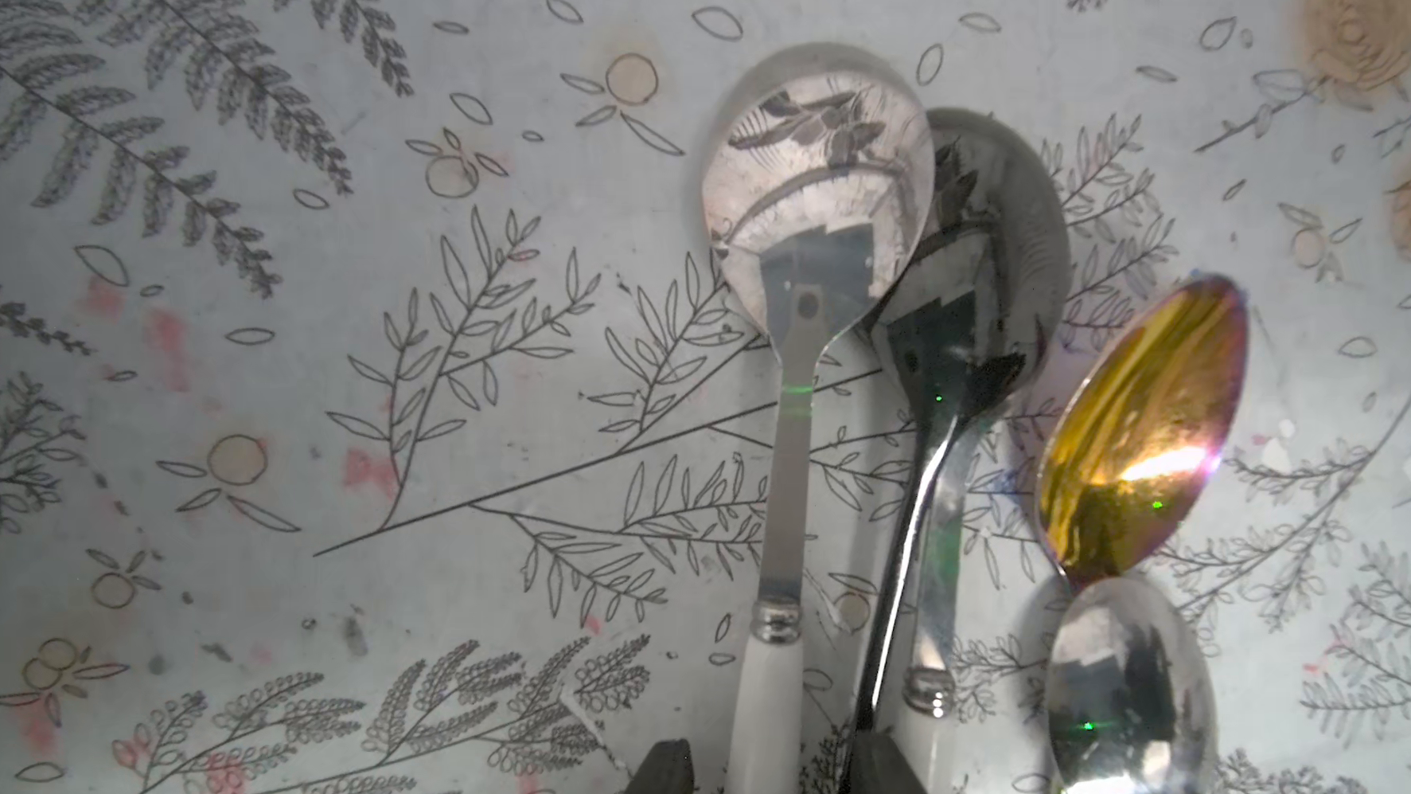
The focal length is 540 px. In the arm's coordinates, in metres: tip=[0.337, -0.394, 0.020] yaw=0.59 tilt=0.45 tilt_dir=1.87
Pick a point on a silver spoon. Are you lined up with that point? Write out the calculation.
Silver spoon: at (964, 324)
Going straight down, the gripper lands at: (761, 739)
Gap right in the image ~ 0.031 m
Gap up in the image ~ 0.070 m
Image right, in the arm's axes = (cos(yaw), sin(yaw)) = (cos(0.59), sin(0.59)) = (0.831, 0.556)
Image up, in the arm's axes = (-sin(yaw), cos(yaw)) = (-0.556, 0.831)
Move = gap right * image right + gap up * image up = 0.031 * (0.831, 0.556) + 0.070 * (-0.556, 0.831) = (-0.013, 0.075) m
Target = tip + move = (0.337, -0.394) + (-0.013, 0.075) = (0.324, -0.319) m
Distance to move = sqrt((-0.013)**2 + 0.075**2) = 0.076 m
Lined up (within 0.02 m)? 0.076 >= 0.02, so no
